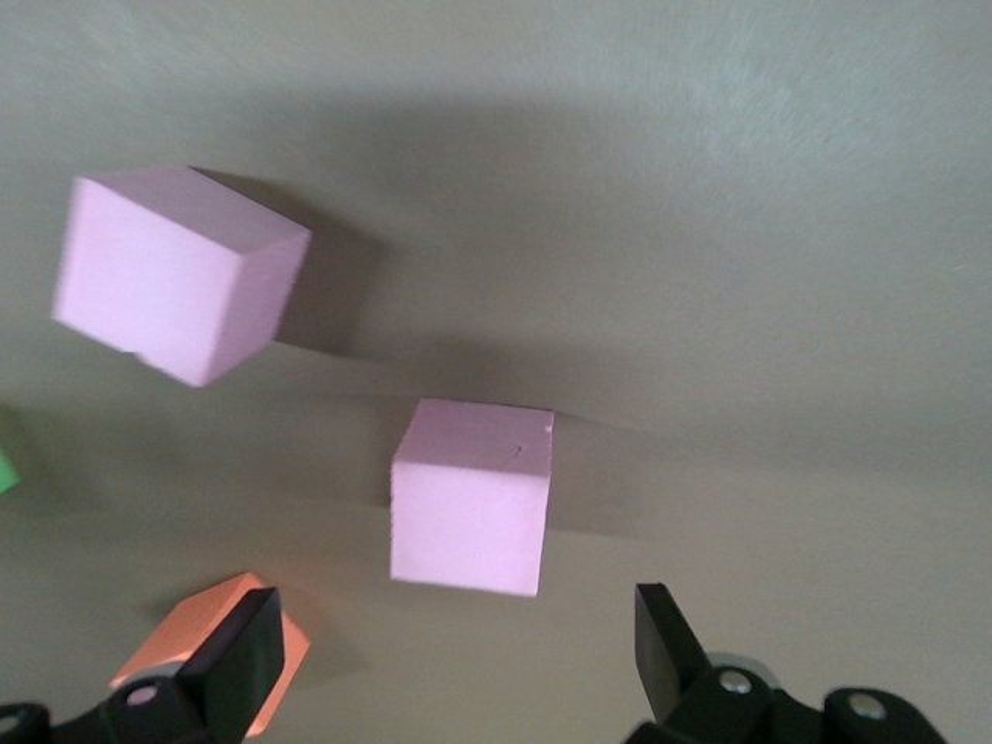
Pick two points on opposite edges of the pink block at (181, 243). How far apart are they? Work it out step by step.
Actual span ≈ 8.2 cm
Edge pixels: (130, 351), (212, 180)
Span in the image = √((212 − 130)² + (351 − 180)²) = 190 px
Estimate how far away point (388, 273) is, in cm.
27.2
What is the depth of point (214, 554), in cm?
35.2
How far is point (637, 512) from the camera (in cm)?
30.2
